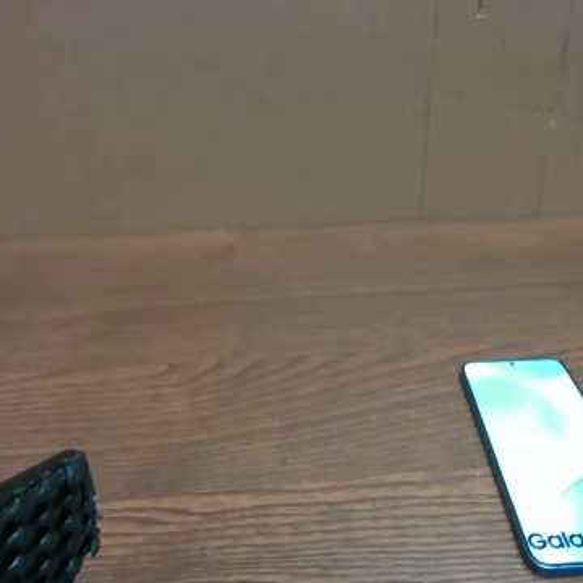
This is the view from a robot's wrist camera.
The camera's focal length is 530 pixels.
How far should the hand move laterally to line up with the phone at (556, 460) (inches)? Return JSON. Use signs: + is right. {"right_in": 4.7}
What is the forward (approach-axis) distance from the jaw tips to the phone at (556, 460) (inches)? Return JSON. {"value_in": 6.3}
